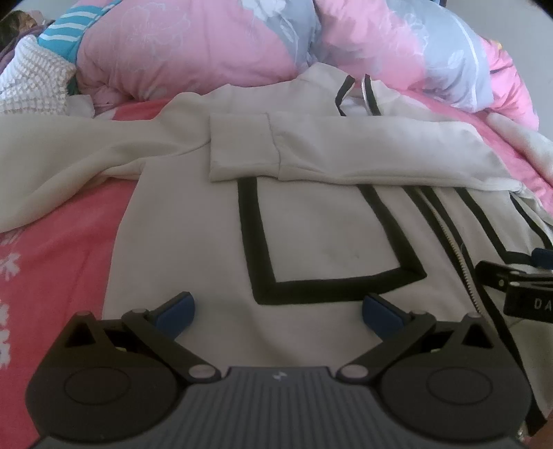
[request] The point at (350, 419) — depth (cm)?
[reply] Depth: 4.4 centimeters.
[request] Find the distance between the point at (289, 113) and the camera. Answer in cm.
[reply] I'd estimate 30.9 centimeters.
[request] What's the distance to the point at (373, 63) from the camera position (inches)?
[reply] It's roughly 16.3 inches from the lens.
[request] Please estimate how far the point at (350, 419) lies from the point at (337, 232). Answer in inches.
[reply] Around 6.2 inches.
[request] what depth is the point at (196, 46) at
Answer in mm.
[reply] Somewhere near 306 millimeters.
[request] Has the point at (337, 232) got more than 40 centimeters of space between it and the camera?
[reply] Nope.
